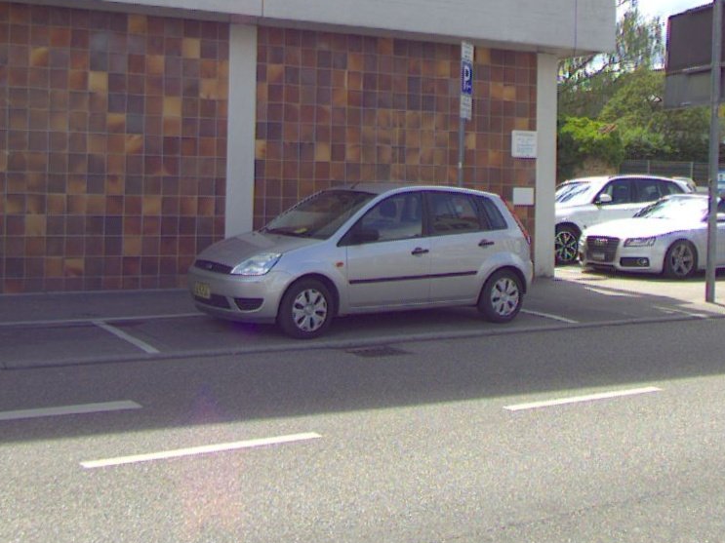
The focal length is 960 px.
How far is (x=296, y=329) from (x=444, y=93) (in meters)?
6.29

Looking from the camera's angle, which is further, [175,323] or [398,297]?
[398,297]

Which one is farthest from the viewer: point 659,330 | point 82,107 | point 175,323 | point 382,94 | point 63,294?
point 382,94

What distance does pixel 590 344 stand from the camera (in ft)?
29.8

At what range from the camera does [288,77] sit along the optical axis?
13099 mm

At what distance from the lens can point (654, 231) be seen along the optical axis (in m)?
16.2

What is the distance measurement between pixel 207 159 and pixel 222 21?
1.80 meters

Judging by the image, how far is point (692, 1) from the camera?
13662 mm

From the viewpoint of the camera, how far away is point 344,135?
13.7 meters

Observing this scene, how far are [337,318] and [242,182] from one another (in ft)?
12.1

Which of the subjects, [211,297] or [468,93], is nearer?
[211,297]

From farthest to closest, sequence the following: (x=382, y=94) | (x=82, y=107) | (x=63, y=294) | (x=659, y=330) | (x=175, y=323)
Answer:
(x=382, y=94) → (x=82, y=107) → (x=63, y=294) → (x=659, y=330) → (x=175, y=323)

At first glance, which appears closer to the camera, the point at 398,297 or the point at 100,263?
the point at 398,297

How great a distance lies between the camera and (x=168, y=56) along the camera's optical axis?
39.9 ft

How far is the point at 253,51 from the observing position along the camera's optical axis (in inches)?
502

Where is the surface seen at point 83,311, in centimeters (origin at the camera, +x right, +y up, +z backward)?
(-288, -41, -972)

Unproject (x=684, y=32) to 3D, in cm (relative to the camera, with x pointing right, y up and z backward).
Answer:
(445, 323, -1381)

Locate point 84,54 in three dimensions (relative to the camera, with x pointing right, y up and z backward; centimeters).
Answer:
(-348, 260, -1151)

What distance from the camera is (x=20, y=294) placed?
10.6m

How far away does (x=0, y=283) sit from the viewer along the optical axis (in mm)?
11208

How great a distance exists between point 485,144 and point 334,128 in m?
2.69

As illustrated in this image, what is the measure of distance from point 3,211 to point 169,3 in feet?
11.0

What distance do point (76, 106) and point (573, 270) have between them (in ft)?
26.4
